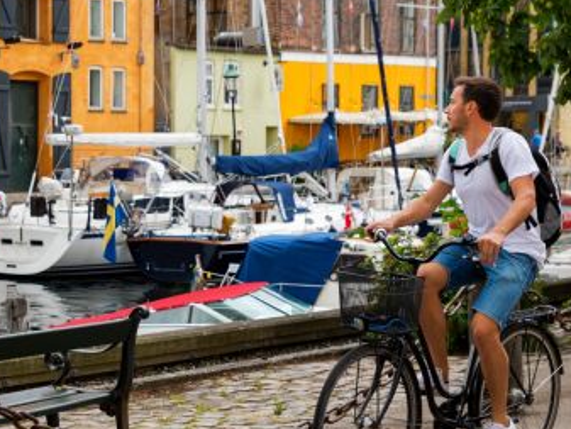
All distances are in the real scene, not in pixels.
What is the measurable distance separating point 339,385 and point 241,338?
8.21 m

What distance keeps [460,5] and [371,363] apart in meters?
10.5

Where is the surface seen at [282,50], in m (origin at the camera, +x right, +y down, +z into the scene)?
(-0.13, -6.33, 69.25)

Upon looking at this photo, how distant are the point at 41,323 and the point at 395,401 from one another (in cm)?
2475

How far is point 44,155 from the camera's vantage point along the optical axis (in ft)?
192

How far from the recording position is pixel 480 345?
9.01 metres

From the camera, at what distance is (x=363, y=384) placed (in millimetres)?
8532

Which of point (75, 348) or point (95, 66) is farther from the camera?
point (95, 66)

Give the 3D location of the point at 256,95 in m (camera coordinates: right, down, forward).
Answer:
(-1.09, -4.50, 68.21)

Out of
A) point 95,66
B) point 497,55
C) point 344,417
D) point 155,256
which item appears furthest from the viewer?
point 95,66

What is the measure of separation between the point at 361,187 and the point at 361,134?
16291mm

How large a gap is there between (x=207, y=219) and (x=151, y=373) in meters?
22.0

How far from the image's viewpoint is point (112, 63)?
62.9m

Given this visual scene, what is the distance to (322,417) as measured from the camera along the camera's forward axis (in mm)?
8148

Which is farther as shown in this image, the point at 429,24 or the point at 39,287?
the point at 429,24

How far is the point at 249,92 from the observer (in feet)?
222

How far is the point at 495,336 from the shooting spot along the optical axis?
899 centimetres

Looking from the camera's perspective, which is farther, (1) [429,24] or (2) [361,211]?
(1) [429,24]

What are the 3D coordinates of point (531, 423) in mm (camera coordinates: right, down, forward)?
(1326, 1125, 9778)

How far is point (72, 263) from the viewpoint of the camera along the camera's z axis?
131ft

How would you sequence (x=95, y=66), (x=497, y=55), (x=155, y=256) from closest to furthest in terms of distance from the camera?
(x=497, y=55) < (x=155, y=256) < (x=95, y=66)

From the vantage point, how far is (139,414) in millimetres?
12278

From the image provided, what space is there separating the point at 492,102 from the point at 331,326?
8.95m
